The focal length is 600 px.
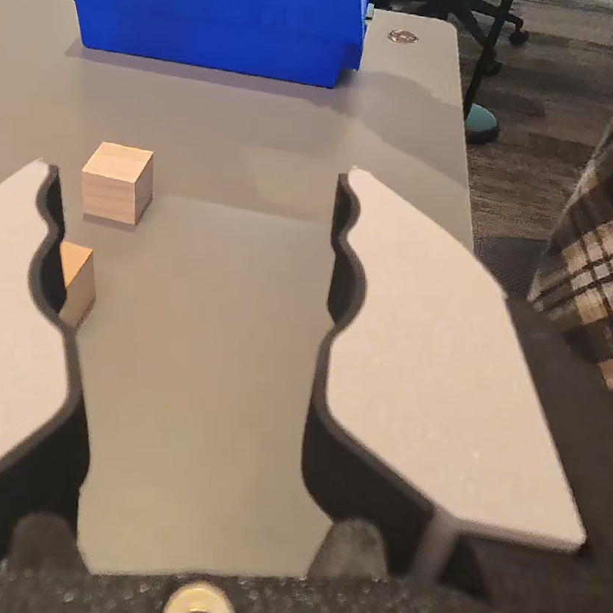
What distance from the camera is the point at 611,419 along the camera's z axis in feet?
0.271

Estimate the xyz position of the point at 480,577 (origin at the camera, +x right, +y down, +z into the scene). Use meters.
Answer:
(0.016, 0.025, 0.066)

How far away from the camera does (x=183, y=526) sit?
11.24 inches

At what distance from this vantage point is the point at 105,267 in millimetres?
375

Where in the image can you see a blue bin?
(218, 19)

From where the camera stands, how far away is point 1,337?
76 mm

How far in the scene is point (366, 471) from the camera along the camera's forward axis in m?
0.074

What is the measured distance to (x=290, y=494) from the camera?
306 mm

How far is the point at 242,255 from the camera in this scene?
15.93 inches

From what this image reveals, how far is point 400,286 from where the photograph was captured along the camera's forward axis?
0.096 m

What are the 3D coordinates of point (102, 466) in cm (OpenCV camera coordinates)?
(-10.2, 7.6, 29.3)
